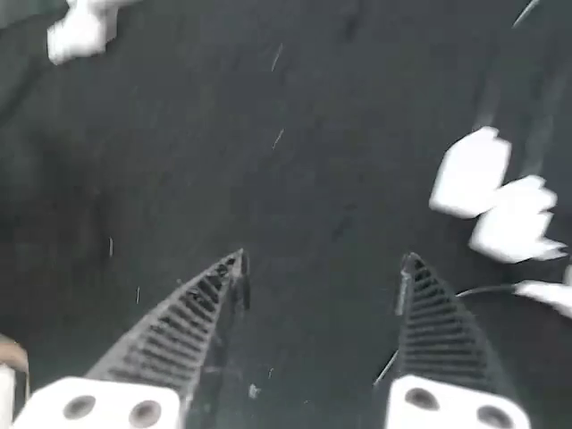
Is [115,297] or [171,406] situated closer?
[171,406]

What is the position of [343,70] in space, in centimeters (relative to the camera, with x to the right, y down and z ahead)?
(4.7, -10.3, 30.3)

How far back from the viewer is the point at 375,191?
0.30 metres

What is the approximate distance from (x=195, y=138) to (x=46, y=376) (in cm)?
19.8

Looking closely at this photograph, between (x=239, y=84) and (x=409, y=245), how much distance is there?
0.563 ft

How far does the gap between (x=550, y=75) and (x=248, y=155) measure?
9.25 inches

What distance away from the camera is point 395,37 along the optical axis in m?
0.31

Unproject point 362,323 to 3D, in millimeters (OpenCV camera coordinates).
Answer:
(58, 82, 291)

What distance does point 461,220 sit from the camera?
0.30m

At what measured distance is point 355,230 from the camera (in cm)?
29.5

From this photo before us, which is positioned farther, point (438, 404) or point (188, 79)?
point (188, 79)

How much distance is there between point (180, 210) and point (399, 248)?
16.1cm

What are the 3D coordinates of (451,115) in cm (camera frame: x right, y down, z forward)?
(12.7, -6.9, 30.2)

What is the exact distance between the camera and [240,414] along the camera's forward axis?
11.26 inches

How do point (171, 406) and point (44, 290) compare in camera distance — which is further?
point (44, 290)

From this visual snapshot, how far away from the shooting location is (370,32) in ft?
1.00

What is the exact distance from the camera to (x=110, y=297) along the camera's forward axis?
0.29 metres

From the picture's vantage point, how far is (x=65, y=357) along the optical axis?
11.25 inches

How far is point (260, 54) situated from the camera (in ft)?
0.99

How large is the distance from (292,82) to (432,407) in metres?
0.26

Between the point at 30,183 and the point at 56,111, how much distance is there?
55mm
